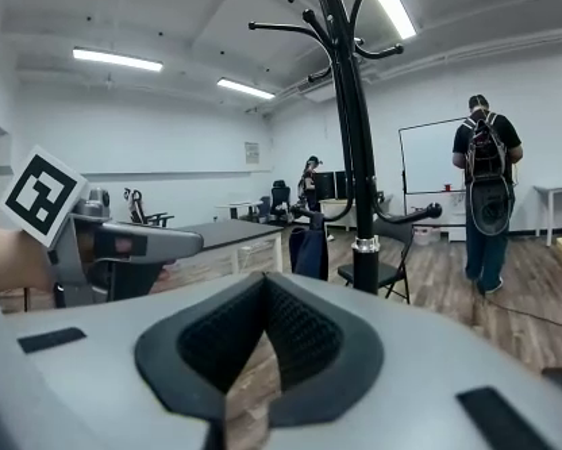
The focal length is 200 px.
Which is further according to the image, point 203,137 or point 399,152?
point 203,137

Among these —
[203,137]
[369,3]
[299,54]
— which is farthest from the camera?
[203,137]

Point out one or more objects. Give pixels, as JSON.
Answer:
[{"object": "standing person", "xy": [485, 191]}]

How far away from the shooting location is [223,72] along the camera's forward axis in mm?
2910

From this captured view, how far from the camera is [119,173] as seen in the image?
2.85 m

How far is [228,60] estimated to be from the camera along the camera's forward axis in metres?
2.78

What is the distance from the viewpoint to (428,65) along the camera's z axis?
2112 millimetres

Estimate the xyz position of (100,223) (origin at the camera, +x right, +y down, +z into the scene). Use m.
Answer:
(-0.149, 0.007, 0.136)

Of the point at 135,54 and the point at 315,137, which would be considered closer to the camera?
the point at 135,54

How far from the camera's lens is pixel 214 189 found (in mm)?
4122

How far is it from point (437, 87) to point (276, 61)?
2802 mm

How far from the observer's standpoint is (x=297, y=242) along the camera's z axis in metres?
0.41

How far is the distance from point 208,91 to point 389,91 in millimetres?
3507

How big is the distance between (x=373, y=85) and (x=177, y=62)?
353.1 centimetres

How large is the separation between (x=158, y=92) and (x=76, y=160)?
1998 mm

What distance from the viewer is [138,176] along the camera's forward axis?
308.5cm

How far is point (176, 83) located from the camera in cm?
291.0

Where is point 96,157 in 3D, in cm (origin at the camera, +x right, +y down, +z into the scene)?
(-312.7, -98.4, 253.5)
